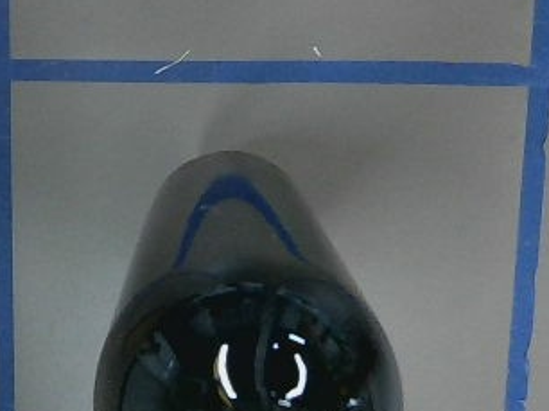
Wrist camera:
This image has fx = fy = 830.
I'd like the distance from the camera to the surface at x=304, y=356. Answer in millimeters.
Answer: 171 mm
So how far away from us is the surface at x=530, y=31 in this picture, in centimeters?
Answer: 37.2 cm
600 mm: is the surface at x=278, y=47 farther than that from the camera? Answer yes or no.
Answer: No
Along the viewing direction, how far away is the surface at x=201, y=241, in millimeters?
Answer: 213 mm
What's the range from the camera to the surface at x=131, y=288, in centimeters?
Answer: 20.5 cm
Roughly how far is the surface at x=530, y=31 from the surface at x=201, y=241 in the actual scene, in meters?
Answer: 0.222 m
